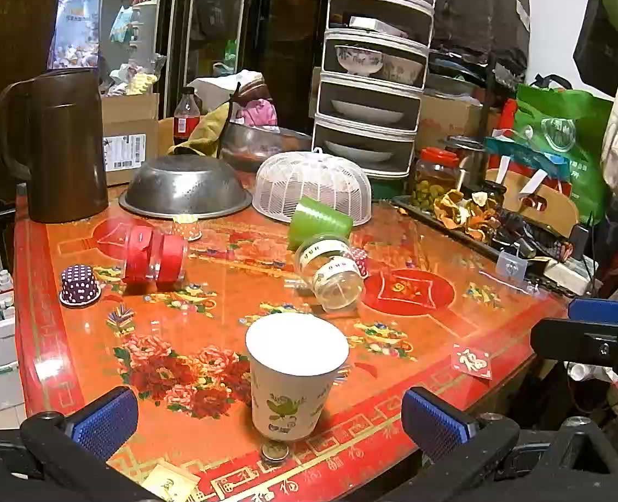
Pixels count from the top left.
Query: Depth of the spot at pixel (47, 6) from the viewer, in cm? Just the number.
Result: 83.9
Query: Depth of the spot at pixel (244, 465) from the viewer, in cm? Just the number.
Result: 26.2
Query: Depth of the spot at pixel (364, 147) from the viewer, in cm? Just the number.
Result: 87.5
Query: Depth of the spot at pixel (411, 72) from the viewer, in cm? Just the number.
Result: 81.0
Query: Depth of the spot at pixel (128, 52) from the viewer, in cm? Just the number.
Result: 108.8
Query: Depth of the spot at pixel (225, 19) from the viewer, in cm? Just the number.
Result: 126.9
Query: If I'm looking through this camera, how far away is the spot at pixel (512, 71), in cm? Just the number.
Result: 114.2
